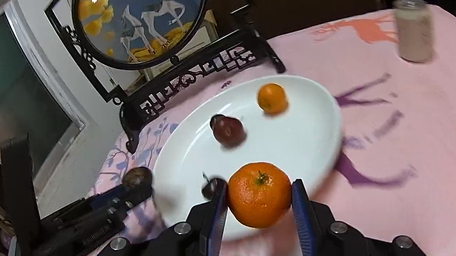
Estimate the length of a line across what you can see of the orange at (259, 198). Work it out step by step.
Physical size ≈ 3.8 cm
Opposite edges: (259, 162), (259, 228)
Size in the image = 228 - 162 = 66 px
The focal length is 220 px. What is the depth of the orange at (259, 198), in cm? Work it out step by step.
Distance = focal length · physical size / size in the image = 220 · 3.8 / 66 = 12.7 cm
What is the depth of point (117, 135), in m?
1.214
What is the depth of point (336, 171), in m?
0.215
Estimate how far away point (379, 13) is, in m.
0.436
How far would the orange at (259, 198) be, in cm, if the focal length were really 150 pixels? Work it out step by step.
Distance = focal length · physical size / size in the image = 150 · 3.8 / 66 = 8.6 cm
